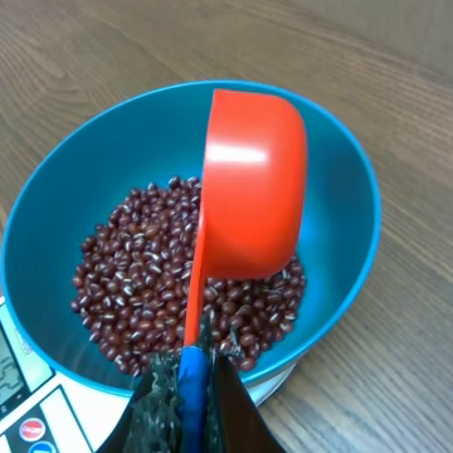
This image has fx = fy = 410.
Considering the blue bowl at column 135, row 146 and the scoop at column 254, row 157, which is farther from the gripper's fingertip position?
blue bowl

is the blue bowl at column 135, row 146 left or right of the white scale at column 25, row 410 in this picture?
right

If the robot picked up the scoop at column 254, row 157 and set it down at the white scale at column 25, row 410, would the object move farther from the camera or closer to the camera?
farther

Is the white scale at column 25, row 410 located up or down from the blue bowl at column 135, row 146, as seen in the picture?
down

